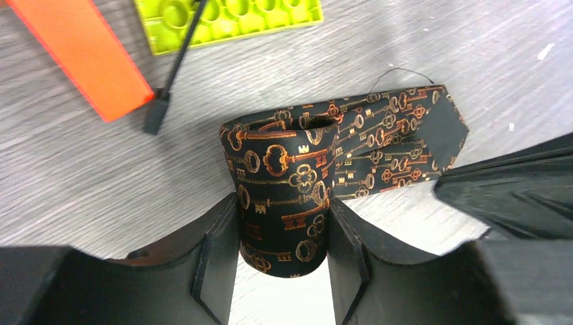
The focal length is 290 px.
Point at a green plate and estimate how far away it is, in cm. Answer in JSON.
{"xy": [235, 19], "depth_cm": 15.4}
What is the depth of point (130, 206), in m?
0.154
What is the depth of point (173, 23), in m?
0.141
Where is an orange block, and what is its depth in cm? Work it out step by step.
Position in the image: (66, 23)
Edge pixels: (59, 66), (108, 26)
Apparent span = sqrt((108 - 59)^2 + (66 - 26)^2) = 63 px
Physical span ≈ 2.6 cm
Distance from the camera = focal length * physical span / apparent span = 290 * 2.6 / 63 = 12.0 cm
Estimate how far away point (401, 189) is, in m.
0.247
